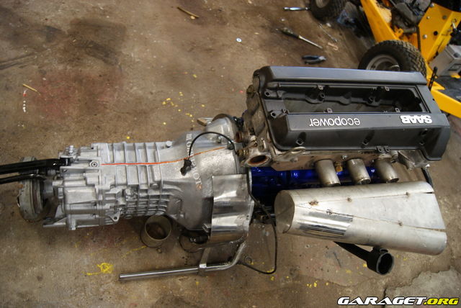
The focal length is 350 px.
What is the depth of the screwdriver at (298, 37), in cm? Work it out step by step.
Edge pixels: (280, 28), (322, 47)
Actual size parallel to the image plane ~ 26.4 cm
Size in the image = sqrt((322 - 280)**2 + (47 - 28)**2) = 46 px
Distance = focal length * actual size / size in the image = 350 * 26.4 / 46 = 200.9 cm
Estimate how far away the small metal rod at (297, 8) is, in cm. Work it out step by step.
Edge pixels: (283, 8), (308, 8)
Actual size parallel to the image plane ~ 17.5 cm
Size in the image = 308 - 283 = 25 px
Distance = focal length * actual size / size in the image = 350 * 17.5 / 25 = 245.0 cm
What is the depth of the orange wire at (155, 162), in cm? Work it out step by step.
Edge pixels: (101, 165), (224, 148)
Actual size parallel to the image plane ~ 36.9 cm
Size in the image = sqrt((224 - 101)**2 + (165 - 148)**2) = 124 px
Distance = focal length * actual size / size in the image = 350 * 36.9 / 124 = 104.2 cm
